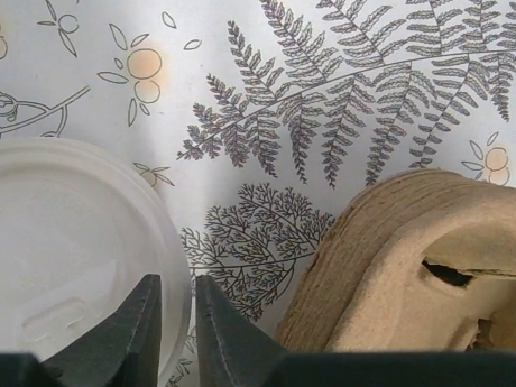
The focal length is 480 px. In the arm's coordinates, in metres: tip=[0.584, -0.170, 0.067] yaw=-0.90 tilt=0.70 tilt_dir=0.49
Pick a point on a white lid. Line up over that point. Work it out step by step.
White lid: pixel (21, 238)
Where the gripper would land: (166, 248)
Gap right in the image ≈ -0.053 m
Gap up in the image ≈ 0.005 m
Image right, in the arm's axes = (cos(yaw), sin(yaw)) = (cos(-0.90), sin(-0.90)) = (0.622, -0.783)
Image up, in the arm's axes = (-sin(yaw), cos(yaw)) = (0.783, 0.622)
Move = gap right × image right + gap up × image up = -0.053 × (0.622, -0.783) + 0.005 × (0.783, 0.622) = (-0.029, 0.045) m
Goal = tip + move = (0.584, -0.170) + (-0.029, 0.045) = (0.555, -0.125) m
Distance to move = √((-0.029)² + 0.045²) = 0.054 m
Lined up before moving (within 0.02 m)? 0.054 ≥ 0.02, so no
